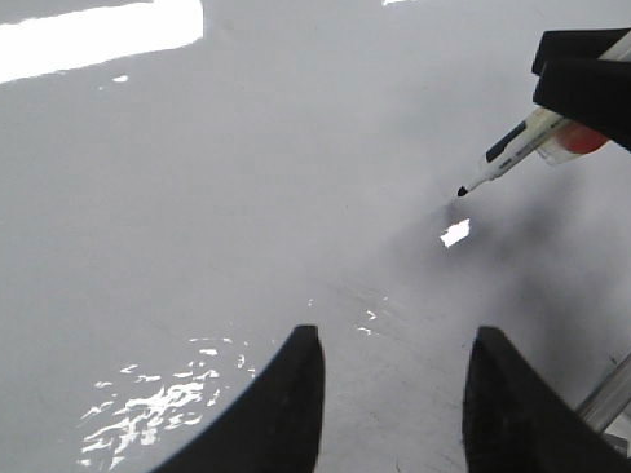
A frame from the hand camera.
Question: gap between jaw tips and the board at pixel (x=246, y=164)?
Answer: 7.5 inches

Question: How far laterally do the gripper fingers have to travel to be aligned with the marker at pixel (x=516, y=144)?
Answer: 2.4 inches to the right

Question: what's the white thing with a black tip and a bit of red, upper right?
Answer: A marker

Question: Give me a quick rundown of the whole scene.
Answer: A shiny grey-white surface fills most of the view, with bright glare at the top left and rippled reflections lower down. At the upper right, black fingers hold a white marker with a black tip pointing at the surface, casting a soft shadow. Dark gripper tips poke in from the bottom, and part of a grey bar shows at the lower right.

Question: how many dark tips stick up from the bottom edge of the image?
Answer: There are two.

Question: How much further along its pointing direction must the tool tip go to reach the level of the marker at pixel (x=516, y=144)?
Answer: 8.2 inches

